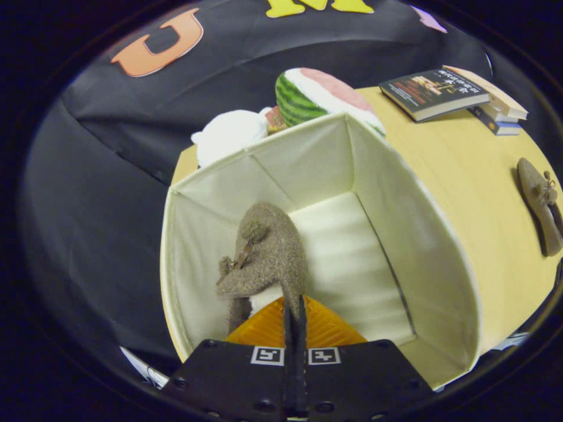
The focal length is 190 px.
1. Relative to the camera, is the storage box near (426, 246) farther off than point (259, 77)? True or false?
false
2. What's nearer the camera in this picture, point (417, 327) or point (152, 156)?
point (417, 327)
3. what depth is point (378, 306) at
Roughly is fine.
18 centimeters
